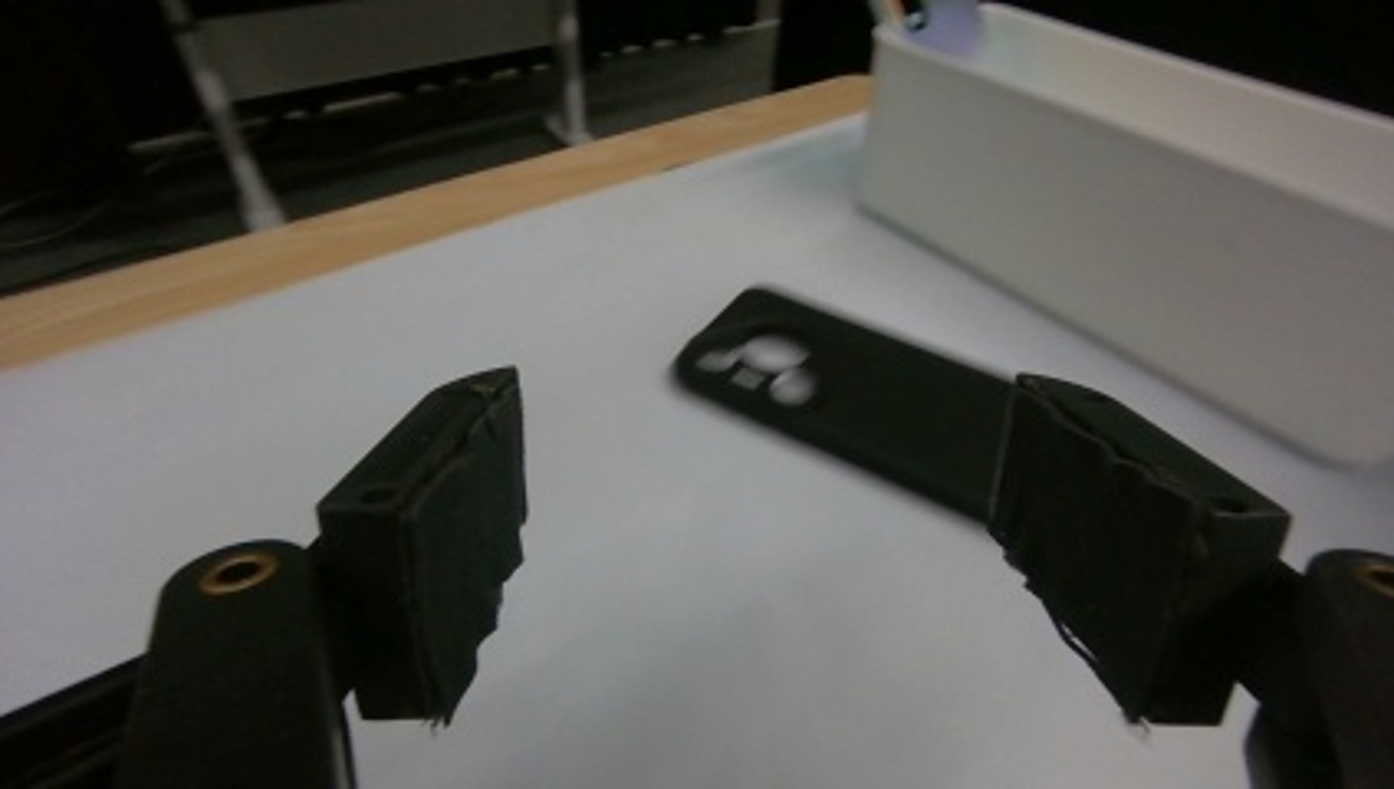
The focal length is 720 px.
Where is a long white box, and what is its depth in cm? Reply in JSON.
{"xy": [1155, 189], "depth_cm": 27.5}
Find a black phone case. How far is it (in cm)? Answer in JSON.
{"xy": [892, 406], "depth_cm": 27.8}
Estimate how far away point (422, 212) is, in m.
0.43
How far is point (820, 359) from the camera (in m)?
0.30
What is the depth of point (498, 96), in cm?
203.3
